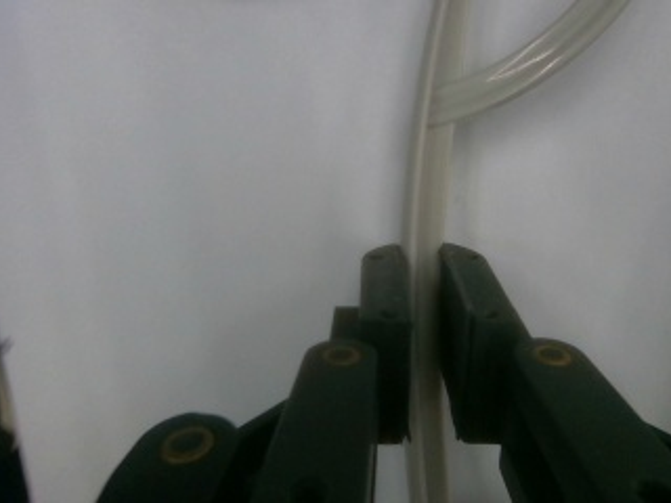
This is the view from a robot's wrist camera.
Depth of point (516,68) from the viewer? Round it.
Roughly 4 in.

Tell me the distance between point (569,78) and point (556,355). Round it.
Somewhere around 3 in.

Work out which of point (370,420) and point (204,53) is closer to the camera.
Point (370,420).

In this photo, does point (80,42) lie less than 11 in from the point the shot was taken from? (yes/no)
yes

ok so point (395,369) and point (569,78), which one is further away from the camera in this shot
I'd go with point (569,78).

